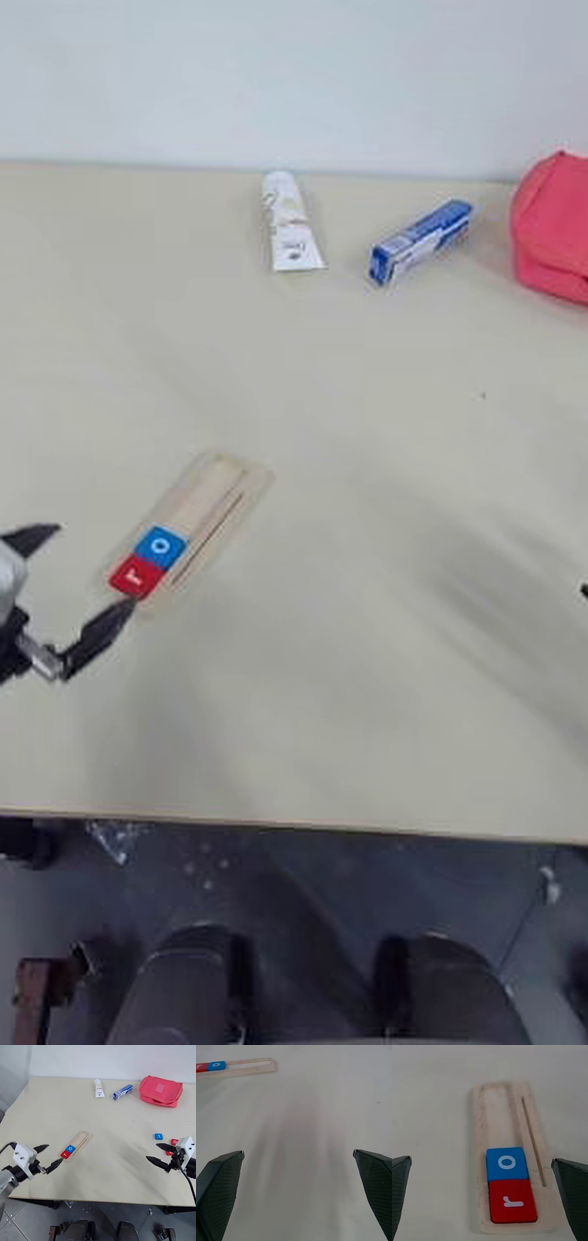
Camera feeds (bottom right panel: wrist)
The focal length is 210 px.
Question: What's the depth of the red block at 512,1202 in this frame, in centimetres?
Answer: 14.9 centimetres

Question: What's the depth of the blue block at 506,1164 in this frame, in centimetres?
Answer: 16.9 centimetres

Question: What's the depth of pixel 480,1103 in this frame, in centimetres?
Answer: 22.0 centimetres

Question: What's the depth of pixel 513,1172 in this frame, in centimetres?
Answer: 16.4 centimetres

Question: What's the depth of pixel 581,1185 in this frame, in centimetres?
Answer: 8.2 centimetres

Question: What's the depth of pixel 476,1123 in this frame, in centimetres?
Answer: 20.4 centimetres

